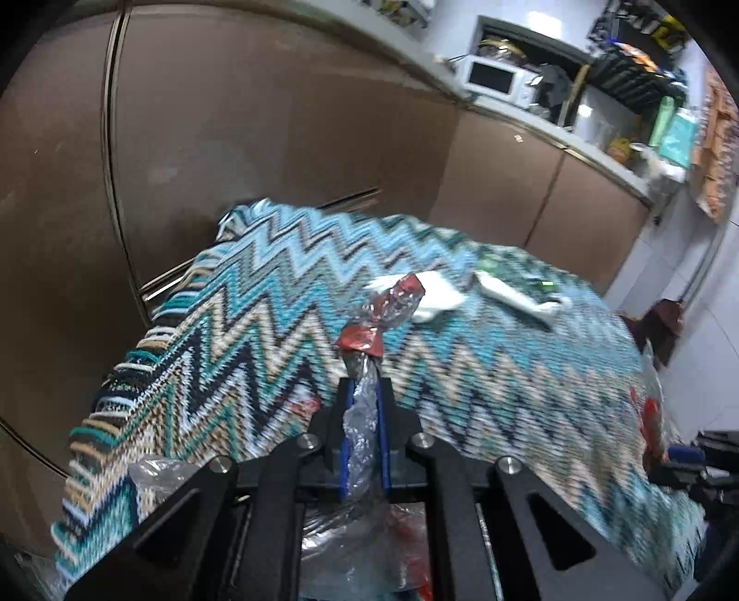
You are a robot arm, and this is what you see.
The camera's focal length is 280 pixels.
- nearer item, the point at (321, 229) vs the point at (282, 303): point at (282, 303)
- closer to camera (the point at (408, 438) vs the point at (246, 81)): point at (408, 438)
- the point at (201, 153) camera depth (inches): 9.2
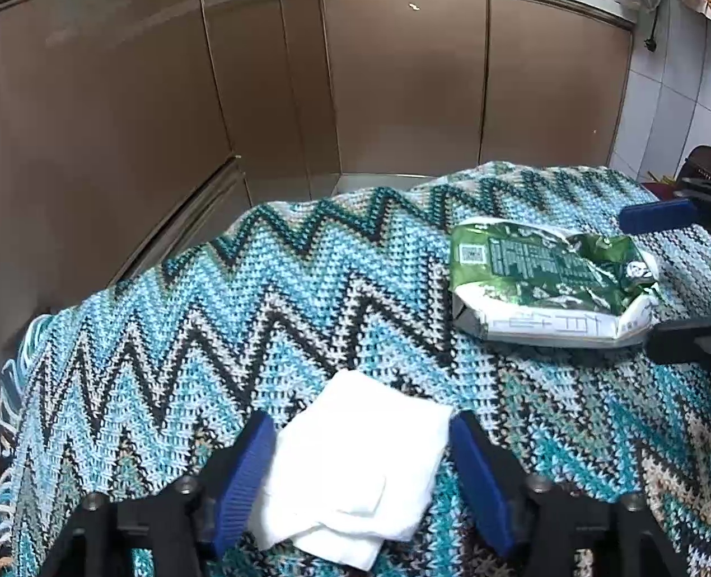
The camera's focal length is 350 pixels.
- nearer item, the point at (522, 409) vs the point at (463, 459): point at (463, 459)
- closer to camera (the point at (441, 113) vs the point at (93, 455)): point at (93, 455)
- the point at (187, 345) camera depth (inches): 6.1
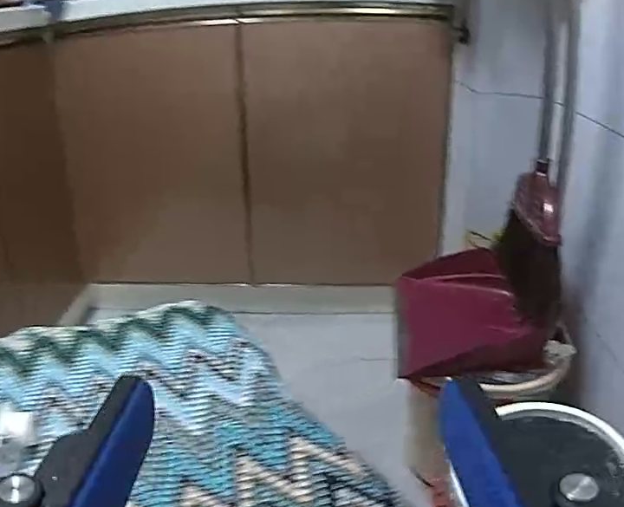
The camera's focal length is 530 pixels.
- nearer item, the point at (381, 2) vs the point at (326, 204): point at (381, 2)
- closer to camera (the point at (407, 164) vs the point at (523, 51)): point at (523, 51)
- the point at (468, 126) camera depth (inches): 39.5
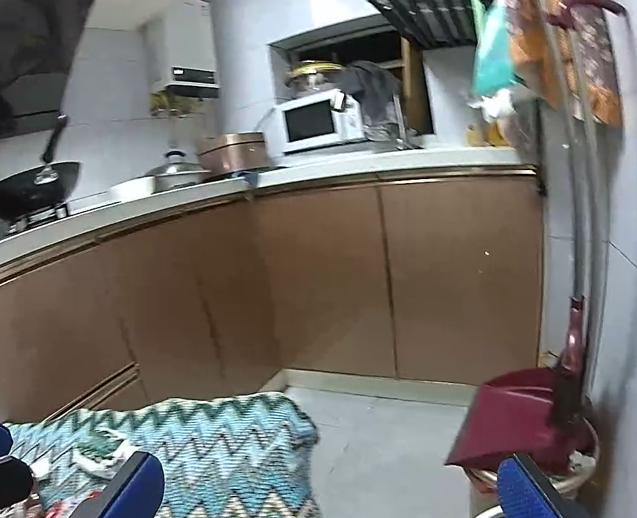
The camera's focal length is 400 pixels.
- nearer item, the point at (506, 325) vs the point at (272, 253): point at (506, 325)
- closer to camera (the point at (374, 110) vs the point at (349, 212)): point at (349, 212)
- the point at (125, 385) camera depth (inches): 33.6
